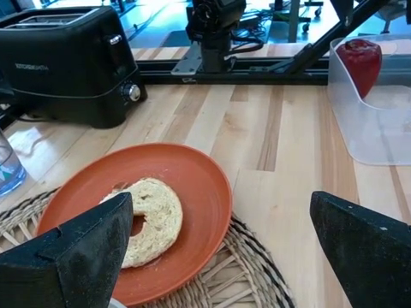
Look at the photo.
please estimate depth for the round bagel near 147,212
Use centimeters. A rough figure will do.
28 centimeters
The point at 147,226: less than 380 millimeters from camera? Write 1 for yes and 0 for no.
1
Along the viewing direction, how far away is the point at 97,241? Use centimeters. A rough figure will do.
8 centimeters
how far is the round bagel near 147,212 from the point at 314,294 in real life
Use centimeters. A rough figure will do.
17 centimeters
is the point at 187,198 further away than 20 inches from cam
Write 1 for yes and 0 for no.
0
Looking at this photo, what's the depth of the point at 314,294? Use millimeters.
231 millimeters
